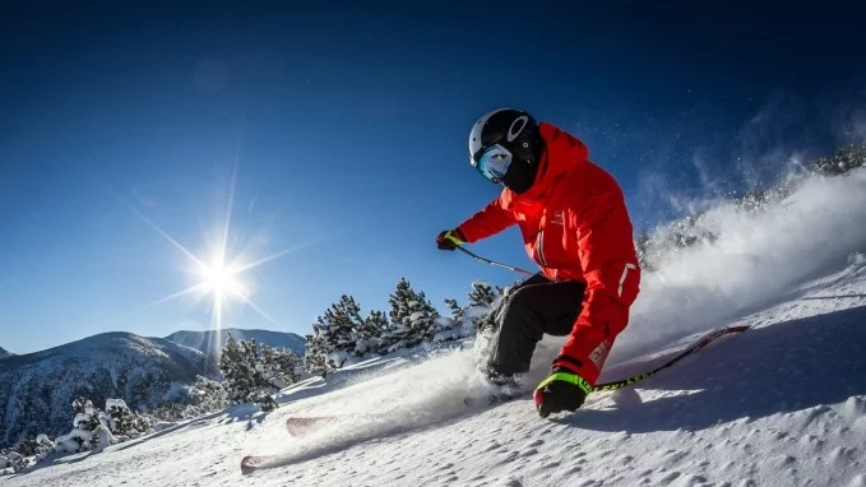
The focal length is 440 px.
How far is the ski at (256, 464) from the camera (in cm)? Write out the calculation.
Edge pixels: (240, 467), (270, 457)
Physical span ≈ 30.1 cm
Span in the image = √((270 - 240)² + (467 - 457)²) = 32 px
Distance = focal length · physical span / span in the image = 440 · 30.1 / 32 = 413.9 cm
